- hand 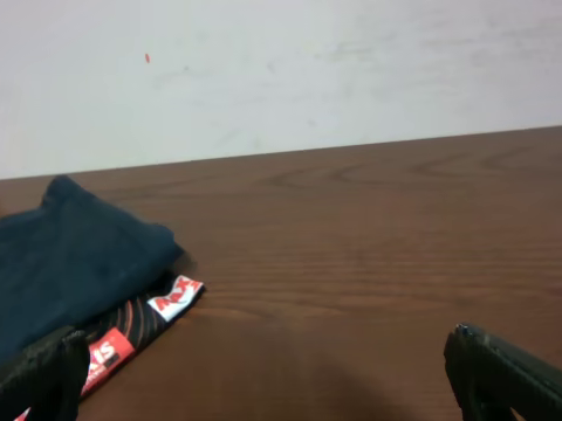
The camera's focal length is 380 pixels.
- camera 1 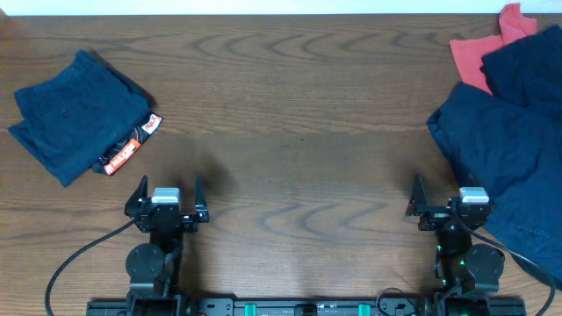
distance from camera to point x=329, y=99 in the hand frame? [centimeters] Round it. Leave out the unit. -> 57
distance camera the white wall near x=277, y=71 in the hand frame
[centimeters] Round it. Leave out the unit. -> 55
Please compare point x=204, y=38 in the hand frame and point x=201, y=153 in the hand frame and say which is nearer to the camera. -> point x=204, y=38 in the hand frame
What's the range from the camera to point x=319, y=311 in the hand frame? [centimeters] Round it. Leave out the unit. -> 32
